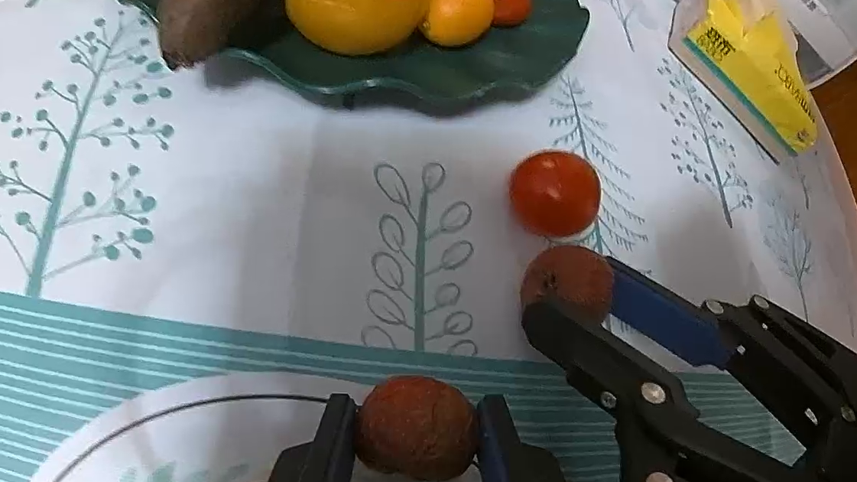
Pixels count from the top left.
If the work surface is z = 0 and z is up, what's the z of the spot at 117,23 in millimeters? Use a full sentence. Measured up from the work surface, the spot at 117,23 is at 0 millimetres.
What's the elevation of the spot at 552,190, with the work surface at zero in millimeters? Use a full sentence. Relative to the work surface, the height of the spot at 552,190 is 24 millimetres.
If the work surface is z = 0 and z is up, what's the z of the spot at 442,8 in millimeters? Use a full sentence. Relative to the work surface, the height of the spot at 442,8 is 26 millimetres.
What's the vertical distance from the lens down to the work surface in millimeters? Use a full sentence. The camera is 140 millimetres above the work surface.
